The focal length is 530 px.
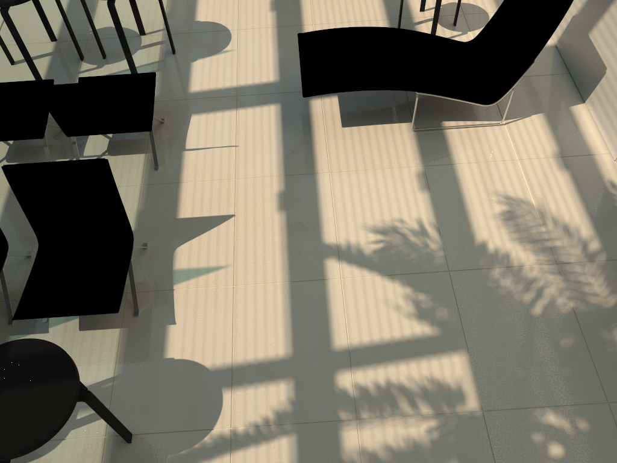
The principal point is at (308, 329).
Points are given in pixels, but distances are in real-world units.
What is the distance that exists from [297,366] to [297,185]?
1718mm

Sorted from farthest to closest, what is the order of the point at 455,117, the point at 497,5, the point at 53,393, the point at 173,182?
1. the point at 497,5
2. the point at 455,117
3. the point at 173,182
4. the point at 53,393

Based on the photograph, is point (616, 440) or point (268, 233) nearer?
point (616, 440)

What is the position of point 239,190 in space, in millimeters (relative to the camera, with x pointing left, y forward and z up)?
(591, 4499, 1191)

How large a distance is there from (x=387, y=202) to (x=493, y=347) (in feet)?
4.97

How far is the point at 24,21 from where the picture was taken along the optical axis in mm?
5946

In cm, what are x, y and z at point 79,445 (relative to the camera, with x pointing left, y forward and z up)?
(148, 340, -75)

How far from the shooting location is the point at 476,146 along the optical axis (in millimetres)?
4675

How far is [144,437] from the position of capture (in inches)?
134

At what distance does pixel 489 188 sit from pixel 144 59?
3.79m

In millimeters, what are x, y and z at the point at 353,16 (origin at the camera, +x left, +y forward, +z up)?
(-499, 5768, 3432)

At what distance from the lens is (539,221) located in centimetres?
421

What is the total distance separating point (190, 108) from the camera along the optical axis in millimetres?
5069

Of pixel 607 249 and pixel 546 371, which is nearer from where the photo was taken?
pixel 546 371

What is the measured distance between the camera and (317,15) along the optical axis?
5801 millimetres

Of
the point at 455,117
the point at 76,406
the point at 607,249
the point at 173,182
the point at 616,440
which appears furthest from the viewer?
the point at 455,117

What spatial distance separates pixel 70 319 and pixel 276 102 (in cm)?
283

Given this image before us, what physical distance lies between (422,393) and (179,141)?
10.5 ft

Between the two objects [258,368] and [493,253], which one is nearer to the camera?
[258,368]

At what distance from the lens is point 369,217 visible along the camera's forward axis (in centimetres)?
430

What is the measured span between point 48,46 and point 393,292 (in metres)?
4.77

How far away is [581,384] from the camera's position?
11.5 ft

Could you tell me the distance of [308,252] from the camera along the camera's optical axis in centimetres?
413
